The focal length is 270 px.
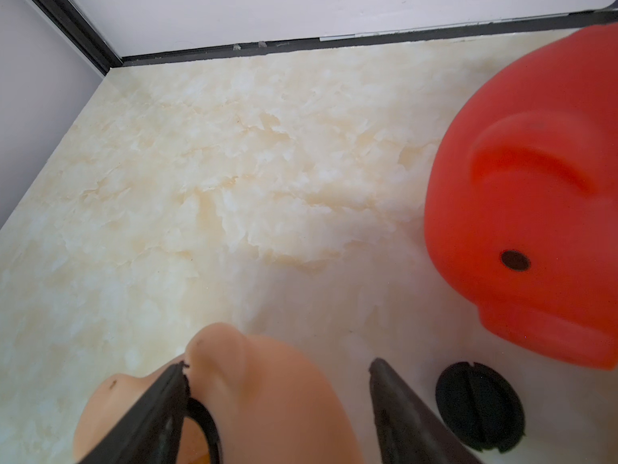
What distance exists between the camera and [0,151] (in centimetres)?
33.2

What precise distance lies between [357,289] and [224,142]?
0.625 feet

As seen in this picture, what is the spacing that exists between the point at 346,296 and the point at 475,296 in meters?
0.08

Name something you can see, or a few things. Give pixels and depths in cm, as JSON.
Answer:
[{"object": "red piggy bank", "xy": [551, 226], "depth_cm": 9.1}, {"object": "black plug", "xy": [479, 405], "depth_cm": 14.7}]

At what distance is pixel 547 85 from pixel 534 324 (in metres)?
0.08

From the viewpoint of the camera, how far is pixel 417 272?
0.596 feet

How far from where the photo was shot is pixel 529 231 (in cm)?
9.5

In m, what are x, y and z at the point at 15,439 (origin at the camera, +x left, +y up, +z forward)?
(0.241, -0.160, 0.198)

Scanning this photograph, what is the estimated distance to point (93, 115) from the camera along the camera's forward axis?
0.36 meters

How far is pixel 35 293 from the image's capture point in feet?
0.83

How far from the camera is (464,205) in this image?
0.11m

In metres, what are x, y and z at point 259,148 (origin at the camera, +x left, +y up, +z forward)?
(0.049, 0.075, 0.254)

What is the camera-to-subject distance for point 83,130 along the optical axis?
0.35 metres

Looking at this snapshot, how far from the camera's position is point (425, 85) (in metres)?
0.24

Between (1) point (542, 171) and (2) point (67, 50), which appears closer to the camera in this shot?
(1) point (542, 171)

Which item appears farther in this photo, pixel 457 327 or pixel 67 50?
pixel 67 50

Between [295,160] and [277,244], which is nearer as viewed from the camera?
[277,244]

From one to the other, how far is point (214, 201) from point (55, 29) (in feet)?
1.37
